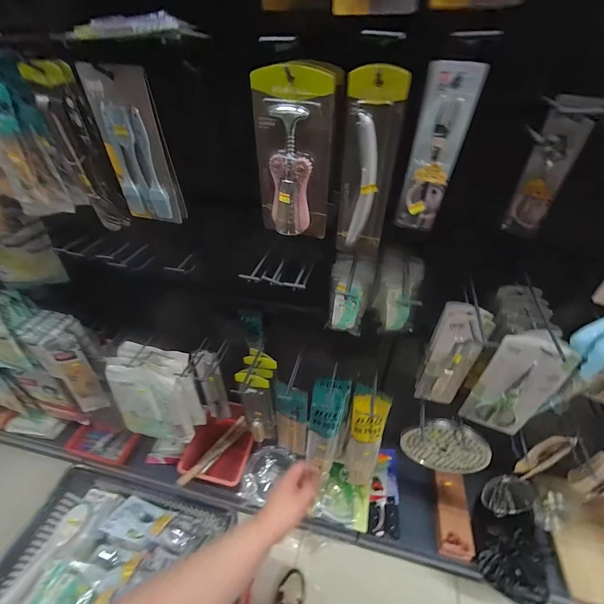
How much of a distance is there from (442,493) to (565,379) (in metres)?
0.826

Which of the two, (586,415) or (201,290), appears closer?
(586,415)

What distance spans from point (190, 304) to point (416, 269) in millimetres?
828

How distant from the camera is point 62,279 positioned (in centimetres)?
100.1

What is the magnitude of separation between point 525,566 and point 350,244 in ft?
3.967

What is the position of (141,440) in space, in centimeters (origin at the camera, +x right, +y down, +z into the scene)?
(-71.3, 61.3, 141.4)

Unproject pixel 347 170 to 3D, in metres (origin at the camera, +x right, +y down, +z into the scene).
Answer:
(0.064, -0.187, 0.454)

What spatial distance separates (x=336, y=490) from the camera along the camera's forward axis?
1.194 m

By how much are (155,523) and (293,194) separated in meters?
0.789

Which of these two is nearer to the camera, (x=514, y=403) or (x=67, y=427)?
(x=514, y=403)

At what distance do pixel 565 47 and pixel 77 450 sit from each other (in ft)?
5.860

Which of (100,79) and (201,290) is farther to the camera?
(201,290)

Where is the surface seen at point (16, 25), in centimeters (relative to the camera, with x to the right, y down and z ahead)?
(-39.4, -38.3, 44.1)

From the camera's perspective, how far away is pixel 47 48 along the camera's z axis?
18.39 inches

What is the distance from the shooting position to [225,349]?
91.6 cm

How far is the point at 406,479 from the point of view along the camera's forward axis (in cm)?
154.7

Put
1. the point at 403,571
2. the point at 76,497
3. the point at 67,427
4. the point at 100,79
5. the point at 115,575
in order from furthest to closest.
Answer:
the point at 67,427
the point at 403,571
the point at 76,497
the point at 115,575
the point at 100,79

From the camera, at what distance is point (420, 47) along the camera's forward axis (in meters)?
0.541

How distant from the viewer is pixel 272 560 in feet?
3.952

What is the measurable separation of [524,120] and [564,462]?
0.796 m

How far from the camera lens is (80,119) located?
0.489 meters

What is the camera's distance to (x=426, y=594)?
1.149 m

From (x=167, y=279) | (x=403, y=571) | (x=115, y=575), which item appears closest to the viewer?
(x=115, y=575)
